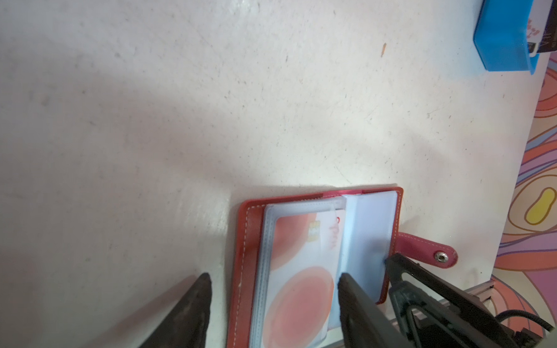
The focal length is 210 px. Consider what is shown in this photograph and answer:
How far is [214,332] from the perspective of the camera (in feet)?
0.367

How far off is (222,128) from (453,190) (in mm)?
309

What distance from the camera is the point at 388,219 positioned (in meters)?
0.178

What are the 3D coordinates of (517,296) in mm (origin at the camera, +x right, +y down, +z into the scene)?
(619, 298, 565)

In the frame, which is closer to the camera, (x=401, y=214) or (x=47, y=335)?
(x=47, y=335)

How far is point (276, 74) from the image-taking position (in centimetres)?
10.2

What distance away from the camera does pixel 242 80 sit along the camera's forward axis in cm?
9.3

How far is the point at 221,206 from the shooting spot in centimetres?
10.0

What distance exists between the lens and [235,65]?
90mm

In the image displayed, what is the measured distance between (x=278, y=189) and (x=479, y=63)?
1.020ft

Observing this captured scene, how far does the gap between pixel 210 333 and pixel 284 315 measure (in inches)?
1.65

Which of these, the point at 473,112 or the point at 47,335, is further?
the point at 473,112

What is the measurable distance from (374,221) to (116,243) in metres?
0.161

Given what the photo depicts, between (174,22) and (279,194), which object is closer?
(174,22)

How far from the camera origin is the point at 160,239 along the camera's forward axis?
0.290ft

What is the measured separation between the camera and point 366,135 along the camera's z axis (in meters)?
0.150

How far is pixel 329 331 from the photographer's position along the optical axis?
0.562ft

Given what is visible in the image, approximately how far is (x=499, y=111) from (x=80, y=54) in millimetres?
502

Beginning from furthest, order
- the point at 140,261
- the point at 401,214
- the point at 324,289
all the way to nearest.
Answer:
the point at 401,214 > the point at 324,289 > the point at 140,261

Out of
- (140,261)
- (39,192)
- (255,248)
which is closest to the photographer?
(39,192)

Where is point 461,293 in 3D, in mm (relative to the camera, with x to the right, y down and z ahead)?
(141, 86, 167)

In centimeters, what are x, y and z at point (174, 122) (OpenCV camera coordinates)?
(-4.1, -1.9, 8.2)

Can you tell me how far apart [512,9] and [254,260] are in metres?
0.318
